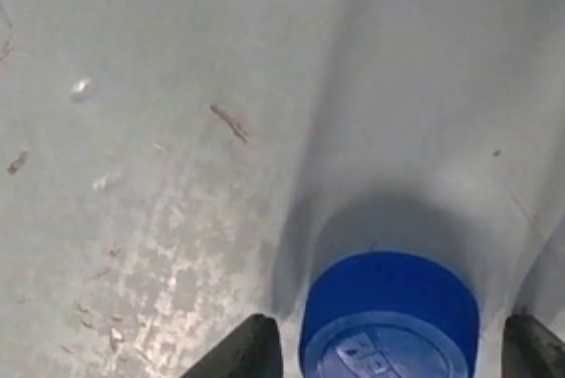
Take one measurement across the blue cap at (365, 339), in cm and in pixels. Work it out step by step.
Real span ≈ 2.9 cm
Edge pixels: (300, 339), (478, 339)
Span in the image = 478 − 300 = 178 px
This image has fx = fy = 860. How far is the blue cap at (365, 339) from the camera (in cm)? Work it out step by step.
Distance from the camera = focal length × real span ÷ span in the image = 860 × 2.9 ÷ 178 = 14.0 cm
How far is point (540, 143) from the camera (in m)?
0.127
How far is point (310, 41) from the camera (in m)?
0.120
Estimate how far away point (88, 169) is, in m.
0.137
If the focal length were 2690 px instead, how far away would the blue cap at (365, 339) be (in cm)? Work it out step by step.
Distance from the camera = focal length × real span ÷ span in the image = 2690 × 2.9 ÷ 178 = 43.8 cm
